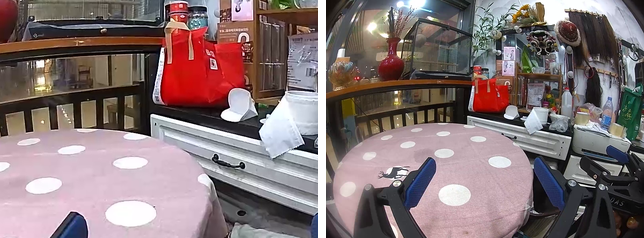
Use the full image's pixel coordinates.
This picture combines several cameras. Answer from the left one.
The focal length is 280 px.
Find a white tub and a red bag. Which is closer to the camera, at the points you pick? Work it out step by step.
White tub: at (304, 111), depth ≈ 62.0 cm
Red bag: at (200, 70), depth ≈ 85.7 cm
Depths: 62.0 < 85.7
Answer: white tub
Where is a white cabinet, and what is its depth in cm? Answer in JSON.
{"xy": [291, 174], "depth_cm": 63.5}
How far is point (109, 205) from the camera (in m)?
0.390
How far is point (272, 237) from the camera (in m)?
0.699
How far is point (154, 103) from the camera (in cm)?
103.4
